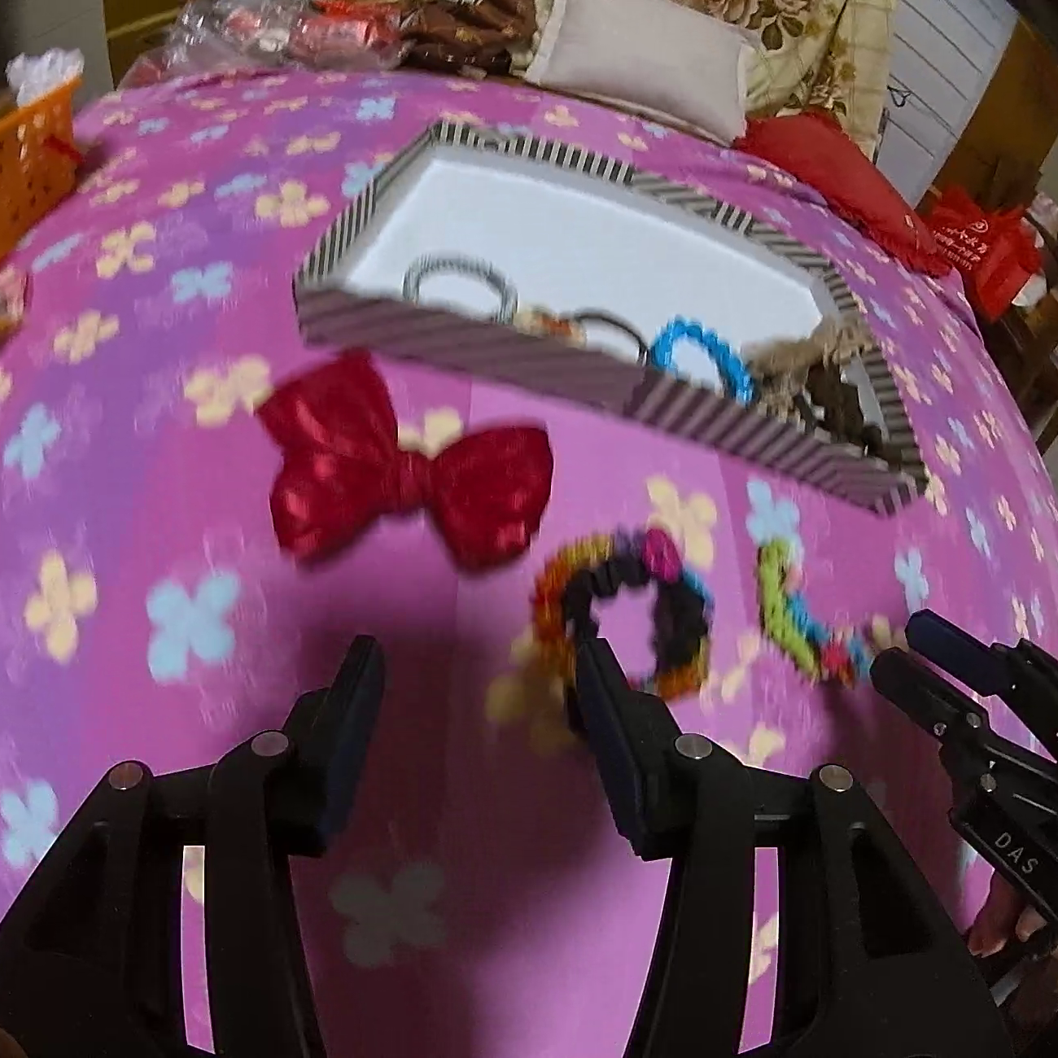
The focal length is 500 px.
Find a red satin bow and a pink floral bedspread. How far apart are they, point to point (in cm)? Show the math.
Red satin bow: at (346, 472), depth ≈ 15.9 cm
Pink floral bedspread: at (84, 592), depth ≈ 14.4 cm
Gap in the image plane ≈ 11.2 cm
Depth gap = 15.9 - 14.4 = 1.5 cm
Distance = sqrt(gap in the image plane^2 + depth gap^2) = sqrt(11.2^2 + 1.5^2) = 11.3 cm
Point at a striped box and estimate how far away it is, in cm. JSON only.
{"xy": [653, 398], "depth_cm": 19.2}
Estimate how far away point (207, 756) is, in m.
0.131
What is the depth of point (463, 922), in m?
0.120
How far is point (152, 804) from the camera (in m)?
0.061
